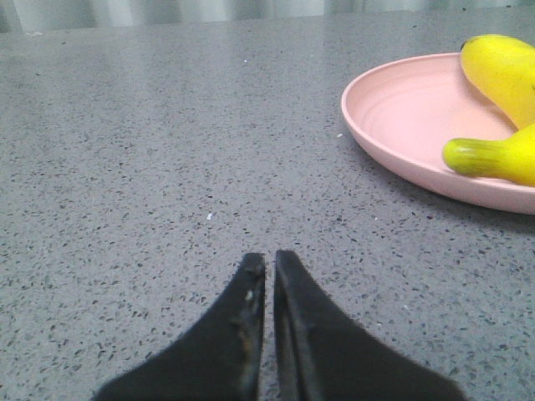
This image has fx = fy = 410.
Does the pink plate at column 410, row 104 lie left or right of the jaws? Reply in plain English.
Horizontally, the pink plate at column 410, row 104 is offset from the gripper to the right.
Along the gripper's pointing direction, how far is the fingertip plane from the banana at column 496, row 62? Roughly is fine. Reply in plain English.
Along the tool axis, the banana at column 496, row 62 sits beyond the tool tip by 188 mm.
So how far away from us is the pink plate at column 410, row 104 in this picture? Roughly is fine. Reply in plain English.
The distance from the camera to the pink plate at column 410, row 104 comes out to 317 mm.
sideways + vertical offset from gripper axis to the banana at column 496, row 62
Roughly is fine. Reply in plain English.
Centering the claw on the banana at column 496, row 62 means moving it 155 mm to the right and 51 mm up.
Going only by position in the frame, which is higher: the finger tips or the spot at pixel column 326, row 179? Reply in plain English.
The spot at pixel column 326, row 179 is higher in the frame.
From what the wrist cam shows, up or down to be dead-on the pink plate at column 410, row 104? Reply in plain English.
Going by the hand-eye camera, the hand must shift toward the pink plate at column 410, row 104 up.
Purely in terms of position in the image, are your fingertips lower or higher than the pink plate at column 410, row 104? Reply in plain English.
In the image, the fingertips appear lower than the pink plate at column 410, row 104.
